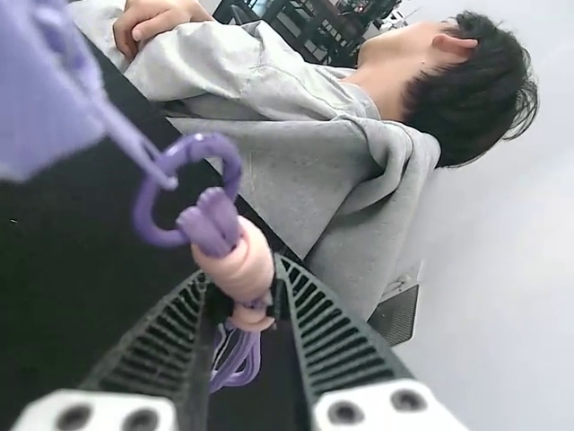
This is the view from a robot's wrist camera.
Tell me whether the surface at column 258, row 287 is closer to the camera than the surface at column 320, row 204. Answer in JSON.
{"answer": true}
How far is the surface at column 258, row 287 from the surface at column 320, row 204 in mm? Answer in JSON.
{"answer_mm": 311}
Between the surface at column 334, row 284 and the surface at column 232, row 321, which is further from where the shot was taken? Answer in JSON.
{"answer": "surface at column 334, row 284"}
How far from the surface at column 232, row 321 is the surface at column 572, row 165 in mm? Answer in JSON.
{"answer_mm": 1168}
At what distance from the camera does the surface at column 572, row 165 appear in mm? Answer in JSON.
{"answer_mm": 1015}
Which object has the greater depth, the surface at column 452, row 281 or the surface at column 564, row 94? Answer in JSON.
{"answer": "surface at column 564, row 94"}
